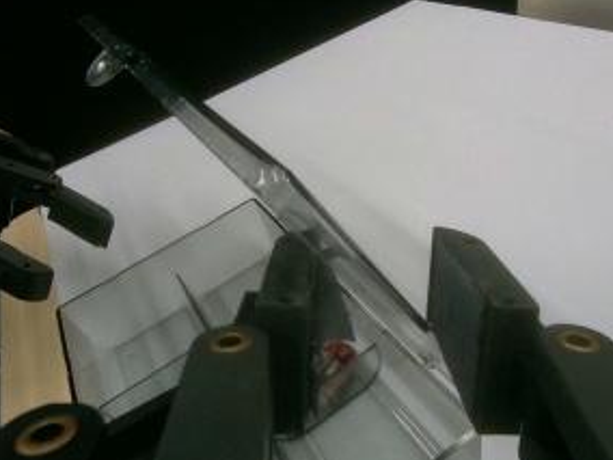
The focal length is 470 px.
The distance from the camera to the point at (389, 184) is thirty-three centimetres.
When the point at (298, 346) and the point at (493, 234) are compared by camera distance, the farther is the point at (493, 234).
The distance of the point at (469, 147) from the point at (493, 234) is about nine centimetres.
